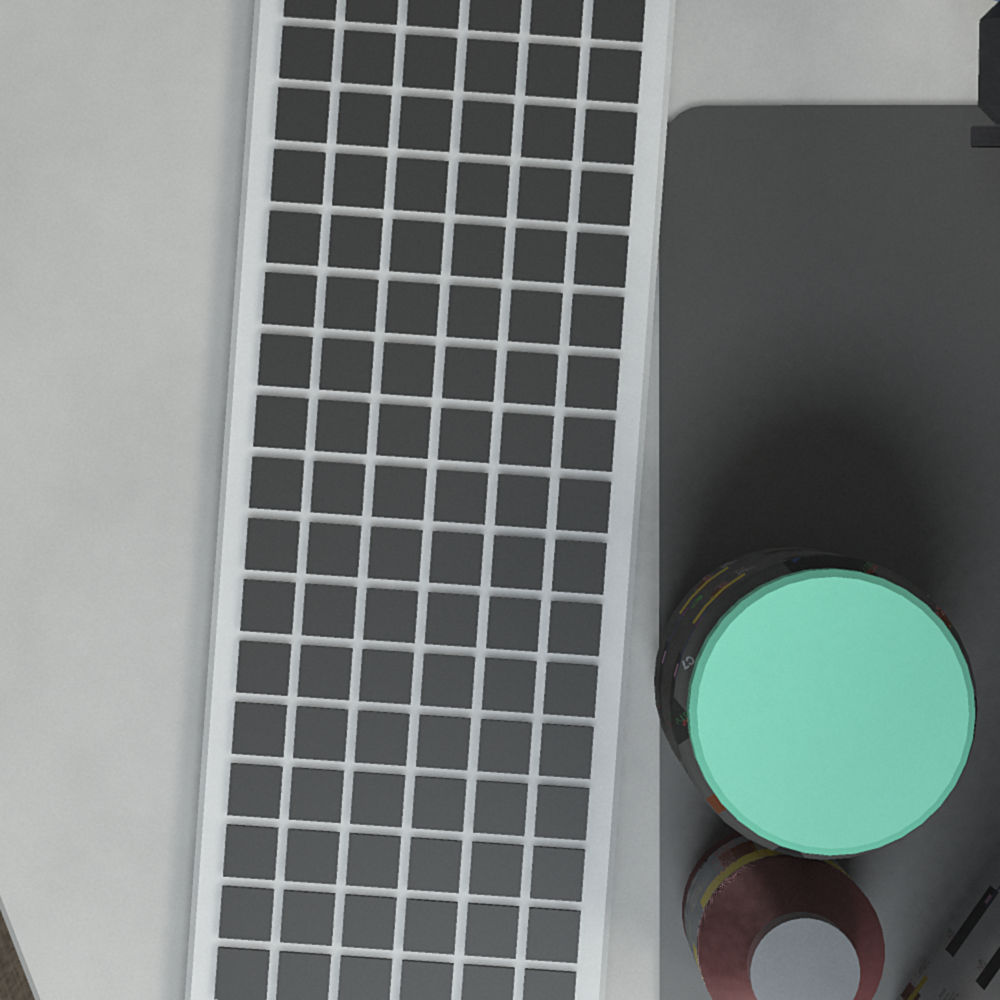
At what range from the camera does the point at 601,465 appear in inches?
37.84

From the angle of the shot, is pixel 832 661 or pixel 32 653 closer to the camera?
pixel 832 661

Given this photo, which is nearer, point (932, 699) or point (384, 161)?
point (932, 699)

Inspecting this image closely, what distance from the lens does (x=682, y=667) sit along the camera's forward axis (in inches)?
33.93

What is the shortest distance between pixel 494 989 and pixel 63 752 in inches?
6.07

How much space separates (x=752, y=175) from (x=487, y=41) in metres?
0.09

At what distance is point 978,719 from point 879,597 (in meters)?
0.15

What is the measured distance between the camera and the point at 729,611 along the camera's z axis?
0.85 metres

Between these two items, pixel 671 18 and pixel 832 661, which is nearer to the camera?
pixel 832 661

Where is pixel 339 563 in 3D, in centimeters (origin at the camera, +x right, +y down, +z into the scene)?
(-4.9, 2.0, 96.1)

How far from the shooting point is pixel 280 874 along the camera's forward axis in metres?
0.96

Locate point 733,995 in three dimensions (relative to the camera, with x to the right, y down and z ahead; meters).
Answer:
(0.066, 0.140, 0.879)

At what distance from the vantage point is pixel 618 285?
961 mm

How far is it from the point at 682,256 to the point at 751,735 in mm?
193

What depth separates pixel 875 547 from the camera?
0.98 metres

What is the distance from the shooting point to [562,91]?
96.0cm

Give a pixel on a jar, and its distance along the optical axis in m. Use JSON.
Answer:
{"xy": [816, 701], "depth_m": 0.843}

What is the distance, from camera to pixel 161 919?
3.212 feet
